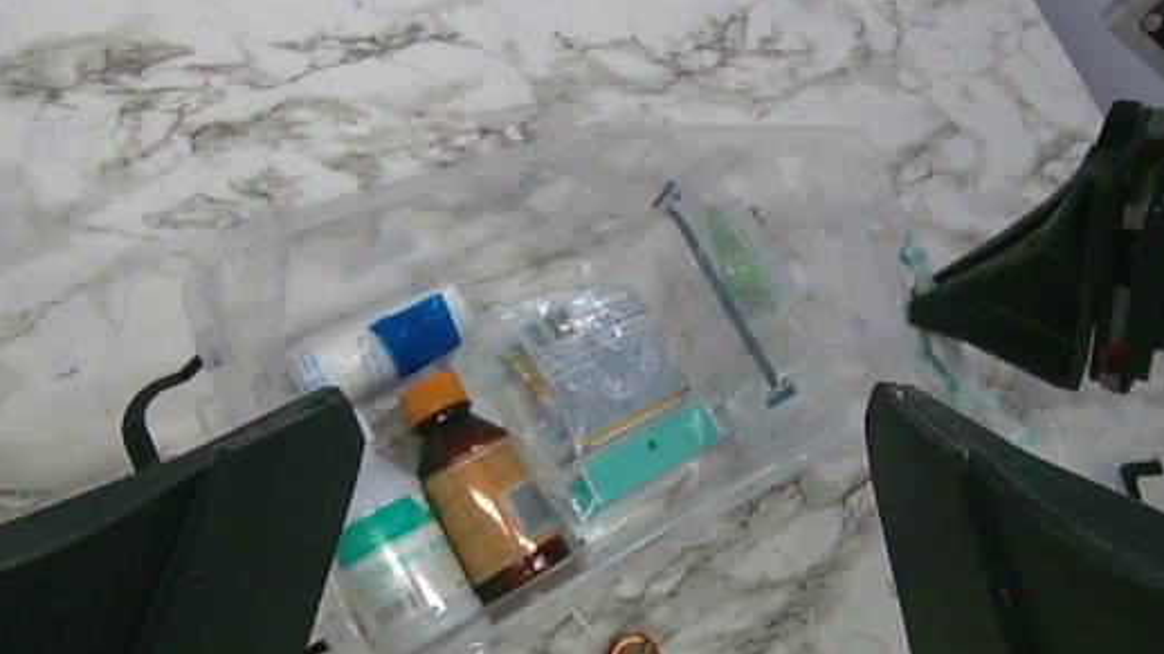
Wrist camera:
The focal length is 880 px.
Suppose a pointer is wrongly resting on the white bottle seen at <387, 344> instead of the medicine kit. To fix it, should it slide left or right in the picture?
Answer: right
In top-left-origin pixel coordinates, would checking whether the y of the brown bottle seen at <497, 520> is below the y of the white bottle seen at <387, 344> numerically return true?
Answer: no
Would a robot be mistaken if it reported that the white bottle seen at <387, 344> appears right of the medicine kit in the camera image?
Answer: yes
